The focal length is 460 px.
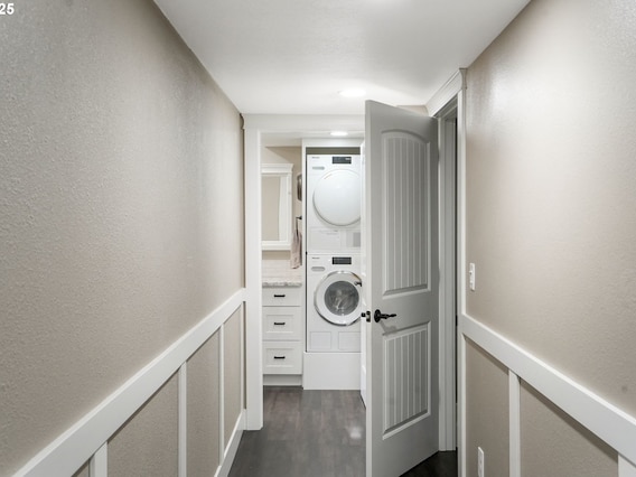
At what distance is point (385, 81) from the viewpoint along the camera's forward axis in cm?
251

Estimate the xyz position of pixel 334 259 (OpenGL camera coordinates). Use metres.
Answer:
(0.15, -0.19, -4.17)

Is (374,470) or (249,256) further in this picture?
(249,256)

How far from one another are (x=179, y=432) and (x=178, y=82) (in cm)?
139

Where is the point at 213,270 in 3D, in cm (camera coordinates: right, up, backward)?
(-54, -17, -241)

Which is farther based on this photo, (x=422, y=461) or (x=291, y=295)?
(x=291, y=295)

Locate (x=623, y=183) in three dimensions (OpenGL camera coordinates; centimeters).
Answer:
(73, 13, -111)

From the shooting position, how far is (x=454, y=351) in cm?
297

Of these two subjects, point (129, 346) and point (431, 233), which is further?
point (431, 233)

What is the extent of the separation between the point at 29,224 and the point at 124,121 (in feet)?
1.80

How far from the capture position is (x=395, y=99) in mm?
2932

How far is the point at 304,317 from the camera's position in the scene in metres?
4.17

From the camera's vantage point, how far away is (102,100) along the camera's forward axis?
3.92 ft

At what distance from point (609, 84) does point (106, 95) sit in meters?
1.28

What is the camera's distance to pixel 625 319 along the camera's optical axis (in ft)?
3.63

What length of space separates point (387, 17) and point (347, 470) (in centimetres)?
241

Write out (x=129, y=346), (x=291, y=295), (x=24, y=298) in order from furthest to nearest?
1. (x=291, y=295)
2. (x=129, y=346)
3. (x=24, y=298)

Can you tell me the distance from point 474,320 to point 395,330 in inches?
20.3

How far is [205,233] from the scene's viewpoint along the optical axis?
2.25 m

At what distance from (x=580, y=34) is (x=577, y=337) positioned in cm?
85

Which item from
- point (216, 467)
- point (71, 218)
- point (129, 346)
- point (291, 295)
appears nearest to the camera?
point (71, 218)

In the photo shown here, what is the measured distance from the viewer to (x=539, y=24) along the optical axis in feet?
5.00

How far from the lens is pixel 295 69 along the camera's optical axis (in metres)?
2.29
